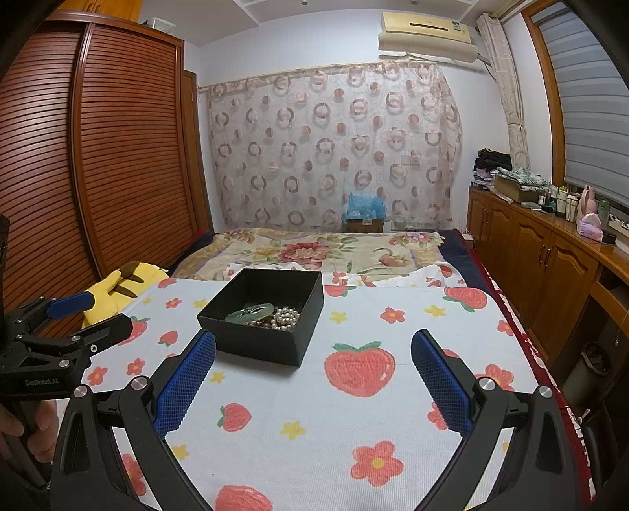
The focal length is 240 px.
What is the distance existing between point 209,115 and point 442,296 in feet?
8.185

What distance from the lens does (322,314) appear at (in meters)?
0.344

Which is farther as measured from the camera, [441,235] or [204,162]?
[204,162]

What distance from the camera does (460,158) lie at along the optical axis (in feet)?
5.580

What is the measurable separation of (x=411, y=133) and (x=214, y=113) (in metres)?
1.834

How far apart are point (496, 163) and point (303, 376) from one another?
2.104 metres

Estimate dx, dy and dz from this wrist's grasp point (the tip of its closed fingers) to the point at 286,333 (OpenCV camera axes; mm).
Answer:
(-28, 31, 106)

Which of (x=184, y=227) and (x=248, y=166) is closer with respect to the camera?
(x=184, y=227)

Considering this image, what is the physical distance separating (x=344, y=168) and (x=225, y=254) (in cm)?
131.4

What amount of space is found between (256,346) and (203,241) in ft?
4.040

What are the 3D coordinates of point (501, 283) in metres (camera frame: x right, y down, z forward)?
(1.344, 0.131, 1.347)

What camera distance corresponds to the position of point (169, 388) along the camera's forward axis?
0.063 m

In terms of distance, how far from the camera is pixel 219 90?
176.7cm

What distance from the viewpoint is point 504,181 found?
3.943 feet

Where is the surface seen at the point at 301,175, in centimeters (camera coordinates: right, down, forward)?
(-10.4, -79.4, 205.3)

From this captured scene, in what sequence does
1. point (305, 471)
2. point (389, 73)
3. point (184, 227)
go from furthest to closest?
point (389, 73)
point (184, 227)
point (305, 471)

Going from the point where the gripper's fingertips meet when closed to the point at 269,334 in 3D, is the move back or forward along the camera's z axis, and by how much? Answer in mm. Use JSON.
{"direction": "forward", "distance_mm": 114}

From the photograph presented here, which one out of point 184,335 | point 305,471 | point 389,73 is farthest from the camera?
point 389,73

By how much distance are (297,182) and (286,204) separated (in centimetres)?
24.0

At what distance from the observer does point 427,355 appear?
0.087 m

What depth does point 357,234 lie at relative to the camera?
140.7 cm

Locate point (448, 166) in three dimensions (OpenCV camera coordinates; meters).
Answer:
(1.167, -0.853, 1.730)

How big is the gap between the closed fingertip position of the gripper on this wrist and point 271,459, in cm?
14.1

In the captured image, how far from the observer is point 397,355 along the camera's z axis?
0.257 m

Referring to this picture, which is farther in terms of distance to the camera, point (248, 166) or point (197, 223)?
point (248, 166)

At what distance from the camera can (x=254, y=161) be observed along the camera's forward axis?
2.050m

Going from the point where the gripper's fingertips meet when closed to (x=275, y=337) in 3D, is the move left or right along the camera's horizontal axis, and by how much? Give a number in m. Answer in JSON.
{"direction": "left", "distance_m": 0.040}
